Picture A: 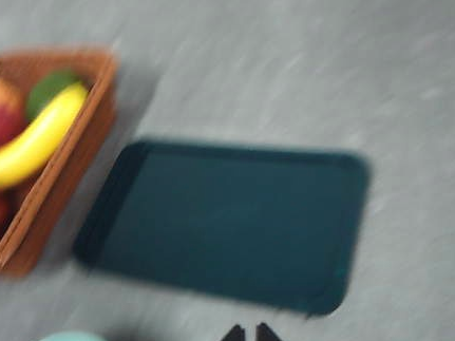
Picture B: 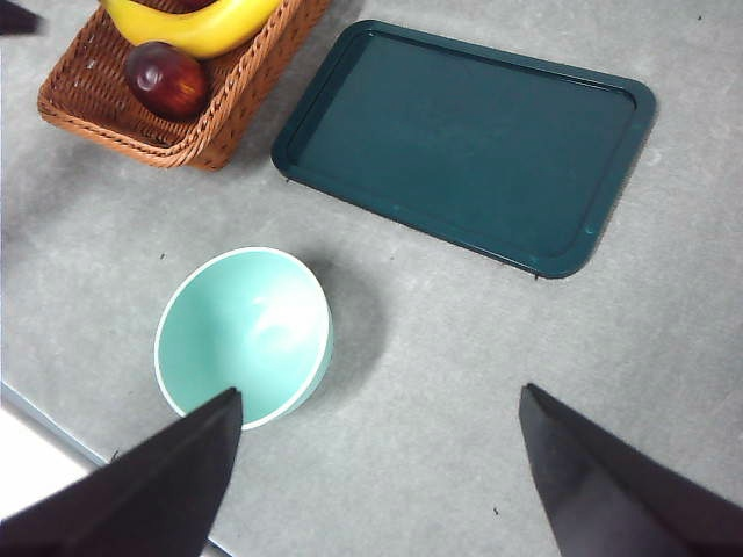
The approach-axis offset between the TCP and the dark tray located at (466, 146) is 30.7 centimetres.
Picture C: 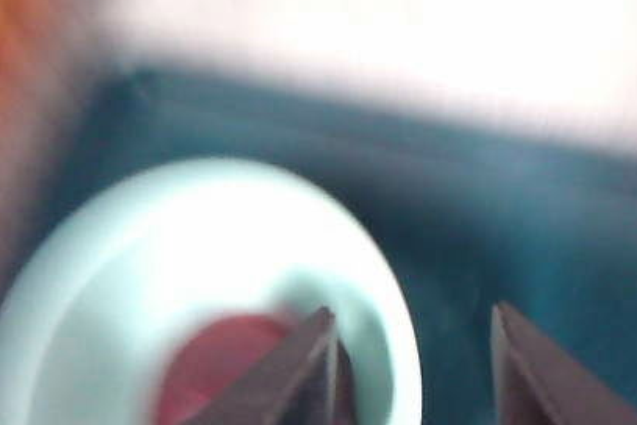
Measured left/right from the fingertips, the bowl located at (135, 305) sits 8.8 centimetres left.
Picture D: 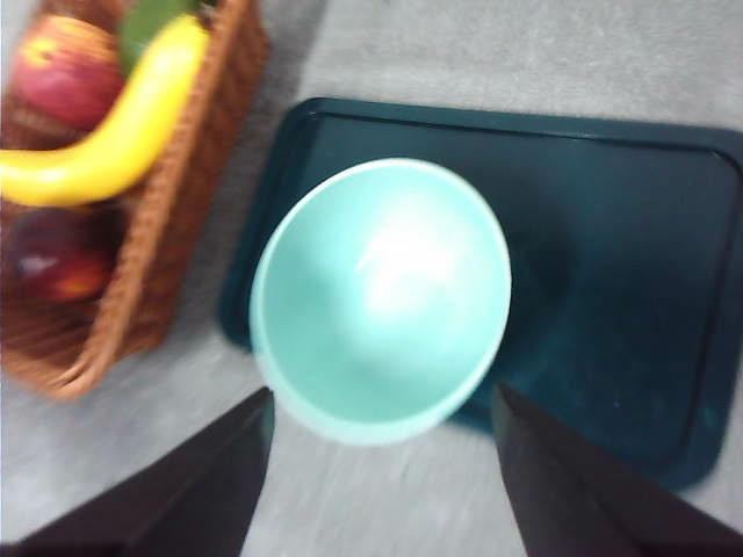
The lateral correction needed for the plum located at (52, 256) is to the left.
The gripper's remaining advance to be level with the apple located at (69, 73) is 25.5 centimetres.
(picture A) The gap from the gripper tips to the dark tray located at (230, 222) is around 32.0 centimetres.
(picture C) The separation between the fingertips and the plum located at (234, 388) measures 3.9 centimetres.
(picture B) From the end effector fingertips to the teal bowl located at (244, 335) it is 28.5 centimetres.
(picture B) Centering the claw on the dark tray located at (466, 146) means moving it 6.5 centimetres right and 2.1 centimetres up.
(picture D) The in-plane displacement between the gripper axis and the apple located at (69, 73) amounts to 19.9 centimetres left and 7.2 centimetres up.
